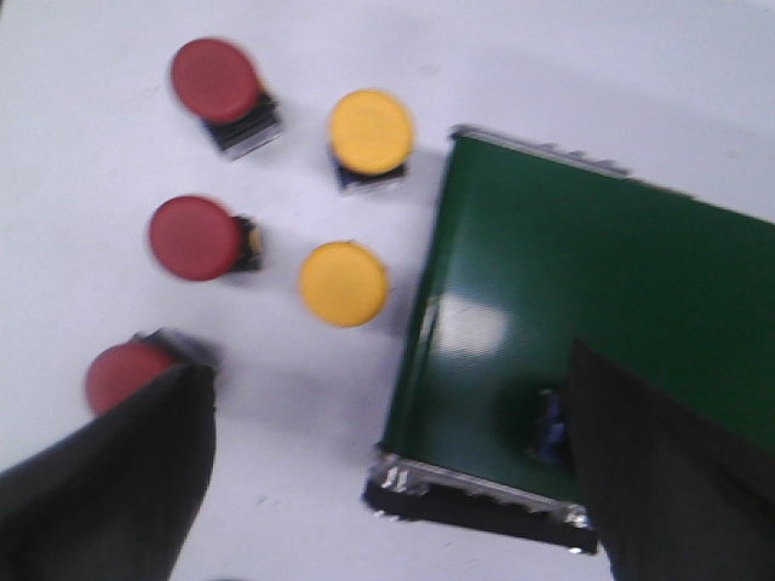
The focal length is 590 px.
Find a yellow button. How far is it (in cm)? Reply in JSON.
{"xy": [343, 281], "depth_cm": 25.7}
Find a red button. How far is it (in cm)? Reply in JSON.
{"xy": [216, 84], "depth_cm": 25.9}
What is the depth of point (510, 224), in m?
0.268
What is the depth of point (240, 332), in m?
0.324
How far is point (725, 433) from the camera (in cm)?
8.2
